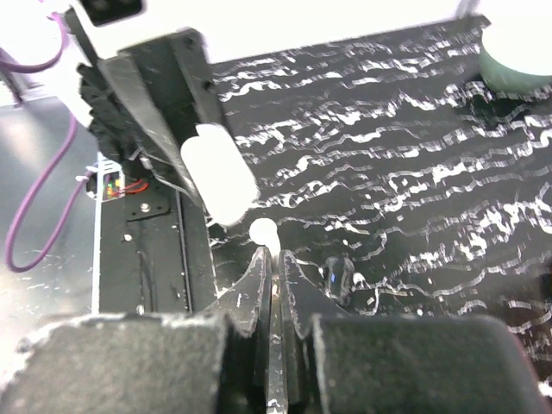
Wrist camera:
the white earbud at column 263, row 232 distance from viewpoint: 6.1 inches
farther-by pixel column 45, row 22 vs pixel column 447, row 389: 12.4 inches
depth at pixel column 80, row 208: 21.6 inches
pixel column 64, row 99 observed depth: 17.0 inches
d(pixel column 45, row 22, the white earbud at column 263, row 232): 14.3 inches
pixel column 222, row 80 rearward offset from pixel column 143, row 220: 6.6 inches
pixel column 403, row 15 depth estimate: 30.4 inches
